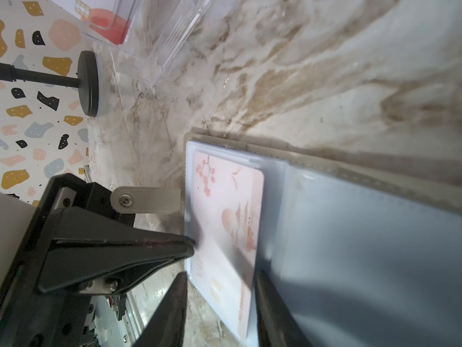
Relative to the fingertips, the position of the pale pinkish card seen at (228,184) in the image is higher.
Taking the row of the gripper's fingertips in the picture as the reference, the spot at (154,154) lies above it.
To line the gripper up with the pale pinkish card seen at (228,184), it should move 0.00 meters right and 0.04 meters up.
